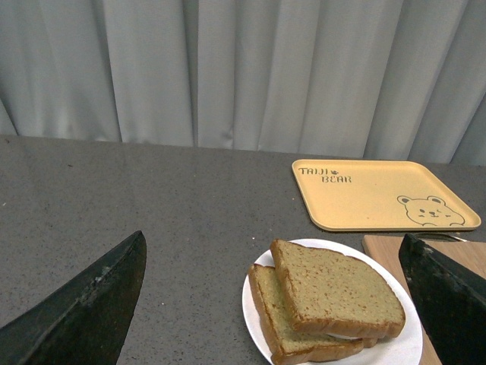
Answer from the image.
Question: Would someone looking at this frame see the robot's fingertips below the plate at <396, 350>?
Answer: No.

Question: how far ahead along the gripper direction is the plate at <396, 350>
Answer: 10.9 cm.

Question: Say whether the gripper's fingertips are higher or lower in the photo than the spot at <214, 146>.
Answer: Lower.

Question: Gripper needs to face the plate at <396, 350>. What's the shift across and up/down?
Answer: 15.1 cm to the right, 24.0 cm down.

